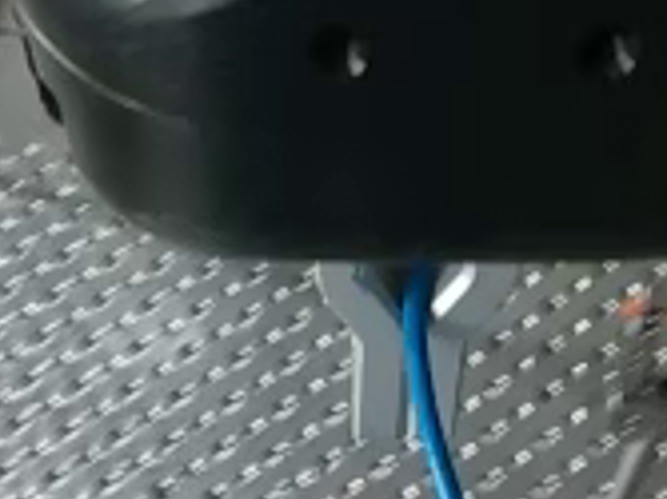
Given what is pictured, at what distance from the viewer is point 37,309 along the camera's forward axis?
0.490 meters

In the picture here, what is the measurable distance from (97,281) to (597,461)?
0.210m

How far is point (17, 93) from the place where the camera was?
0.553 meters

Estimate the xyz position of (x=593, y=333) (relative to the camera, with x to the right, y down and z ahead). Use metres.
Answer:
(0.101, 0.033, 0.475)

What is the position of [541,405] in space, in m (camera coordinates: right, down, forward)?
(0.079, 0.059, 0.458)

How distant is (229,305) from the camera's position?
1.598ft

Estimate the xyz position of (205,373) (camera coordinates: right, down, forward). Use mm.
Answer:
(-50, 48, 471)

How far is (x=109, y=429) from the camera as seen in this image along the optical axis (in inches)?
18.01

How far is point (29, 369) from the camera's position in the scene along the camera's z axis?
18.64 inches

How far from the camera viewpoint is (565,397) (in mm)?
460

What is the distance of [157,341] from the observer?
0.479m

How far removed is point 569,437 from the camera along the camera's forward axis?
0.450 metres

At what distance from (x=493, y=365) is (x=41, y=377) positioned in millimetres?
176

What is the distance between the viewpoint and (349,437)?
1.489ft
